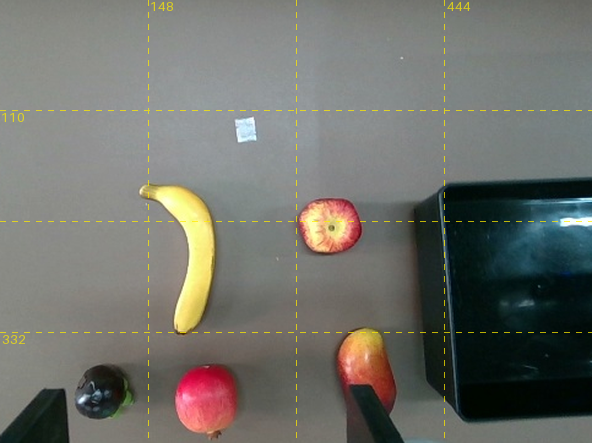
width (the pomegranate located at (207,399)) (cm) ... 7.5
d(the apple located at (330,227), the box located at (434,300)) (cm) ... 14.7
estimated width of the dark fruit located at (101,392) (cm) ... 6.9
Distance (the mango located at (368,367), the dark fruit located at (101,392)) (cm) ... 31.9
